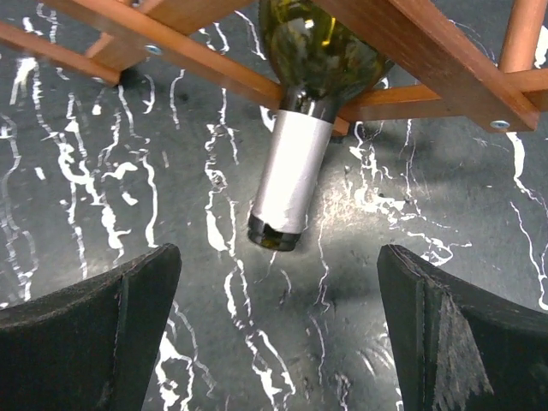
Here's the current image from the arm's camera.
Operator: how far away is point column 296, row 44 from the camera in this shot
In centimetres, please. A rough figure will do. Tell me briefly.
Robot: 16 cm, roughly.
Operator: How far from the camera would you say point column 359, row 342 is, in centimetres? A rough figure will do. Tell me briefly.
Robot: 23 cm.
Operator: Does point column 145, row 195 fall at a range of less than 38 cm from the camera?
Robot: Yes
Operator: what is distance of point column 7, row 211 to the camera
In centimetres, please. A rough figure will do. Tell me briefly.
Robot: Its depth is about 27 cm.
